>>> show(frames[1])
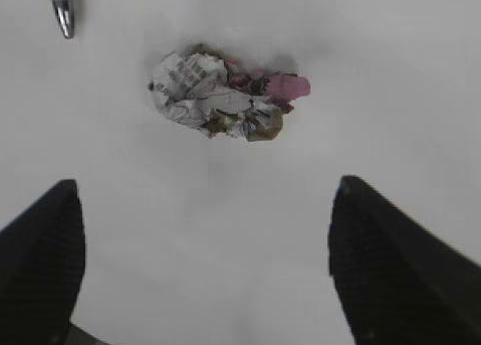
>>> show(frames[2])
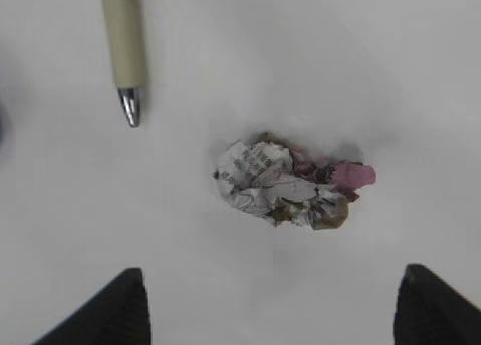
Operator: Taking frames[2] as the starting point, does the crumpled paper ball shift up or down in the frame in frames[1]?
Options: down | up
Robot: up
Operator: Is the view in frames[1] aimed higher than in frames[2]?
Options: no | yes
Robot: no
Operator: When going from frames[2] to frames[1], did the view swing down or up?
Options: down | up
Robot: down
